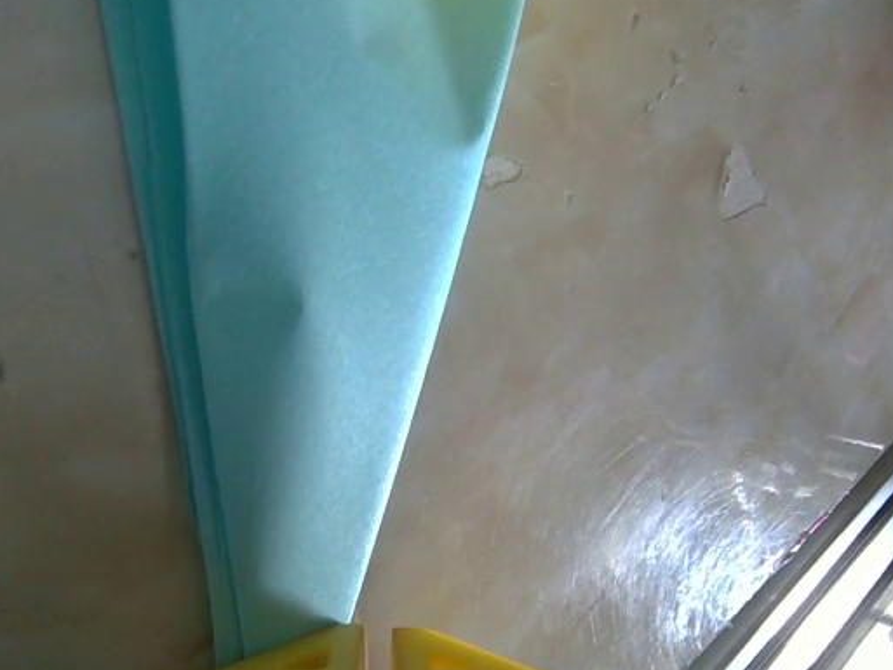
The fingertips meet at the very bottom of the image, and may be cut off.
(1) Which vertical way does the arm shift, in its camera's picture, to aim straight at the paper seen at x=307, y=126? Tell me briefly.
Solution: In the picture, up.
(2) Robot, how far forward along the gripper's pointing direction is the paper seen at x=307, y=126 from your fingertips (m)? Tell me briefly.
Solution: Close to 0.009 m.
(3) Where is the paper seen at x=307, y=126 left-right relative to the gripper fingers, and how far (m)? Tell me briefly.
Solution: Around 0.008 m left.
